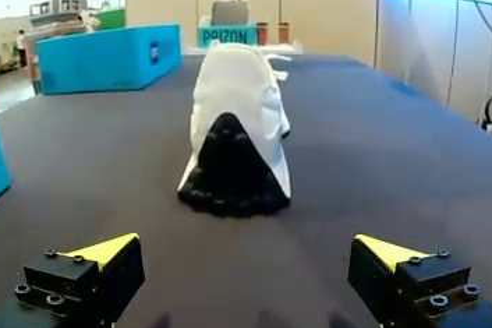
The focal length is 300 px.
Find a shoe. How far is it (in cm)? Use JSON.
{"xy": [239, 123], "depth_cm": 19.3}
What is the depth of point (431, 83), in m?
2.23
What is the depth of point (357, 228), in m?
0.20
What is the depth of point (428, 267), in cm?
6.4
